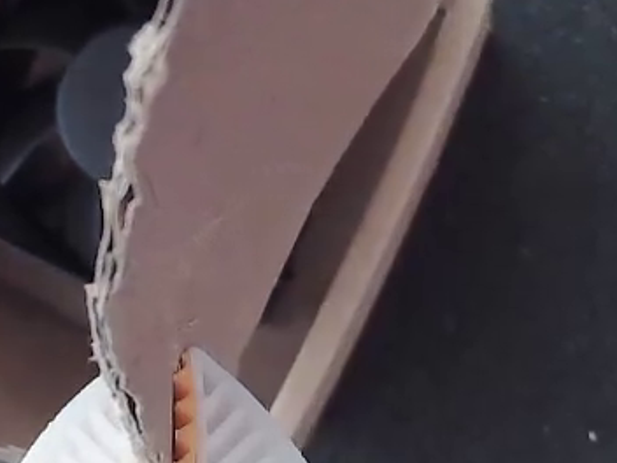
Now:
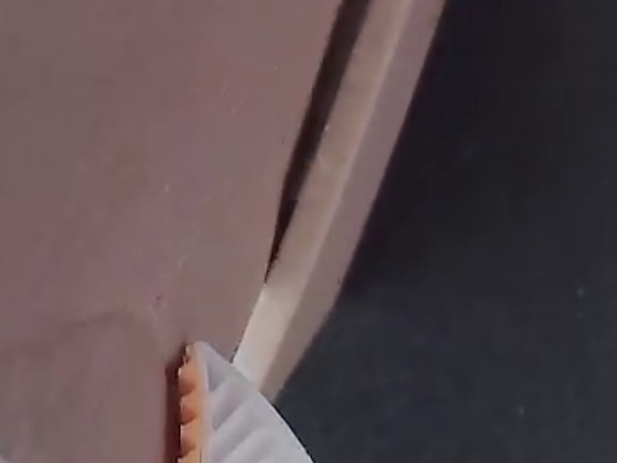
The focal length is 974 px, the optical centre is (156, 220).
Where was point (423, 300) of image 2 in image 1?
[410, 441]
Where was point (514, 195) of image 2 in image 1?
[491, 351]
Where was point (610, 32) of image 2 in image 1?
[581, 207]
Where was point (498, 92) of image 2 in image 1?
[480, 262]
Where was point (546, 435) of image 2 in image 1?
out of view
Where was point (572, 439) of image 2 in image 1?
out of view
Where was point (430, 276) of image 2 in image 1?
[416, 420]
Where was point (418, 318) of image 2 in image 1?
[405, 456]
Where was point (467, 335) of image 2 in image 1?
out of view
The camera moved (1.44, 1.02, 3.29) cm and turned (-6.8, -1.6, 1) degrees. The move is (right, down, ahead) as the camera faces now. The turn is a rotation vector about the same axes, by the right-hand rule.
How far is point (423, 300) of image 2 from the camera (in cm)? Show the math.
In image 1: (410, 441)
Lens distortion: too large to triangulate
Depth ≈ 22.9 cm
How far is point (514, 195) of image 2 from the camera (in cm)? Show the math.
In image 1: (491, 351)
Lens distortion: too large to triangulate
Depth ≈ 21.4 cm
